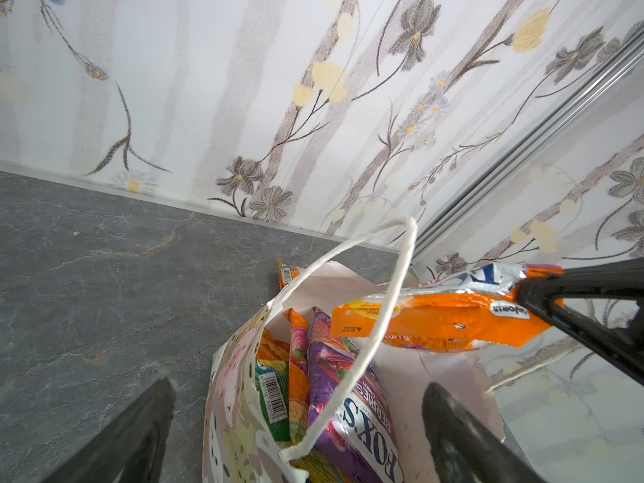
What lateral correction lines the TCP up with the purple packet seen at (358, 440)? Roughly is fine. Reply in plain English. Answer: The sideways correction needed to align the end effector with the purple packet seen at (358, 440) is 2 in right.
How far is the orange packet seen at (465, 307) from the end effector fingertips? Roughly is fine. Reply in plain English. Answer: The straight-line distance between the gripper tips and the orange packet seen at (465, 307) is 5 in.
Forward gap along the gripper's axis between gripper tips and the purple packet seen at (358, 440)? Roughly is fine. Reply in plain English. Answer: Moving straight along its axis, the tool tip reaches the level of the purple packet seen at (358, 440) after 3 in.
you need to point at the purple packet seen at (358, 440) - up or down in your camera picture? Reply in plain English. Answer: As shown by the wrist cam, the gripper reaches the purple packet seen at (358, 440) in aim by moving down.
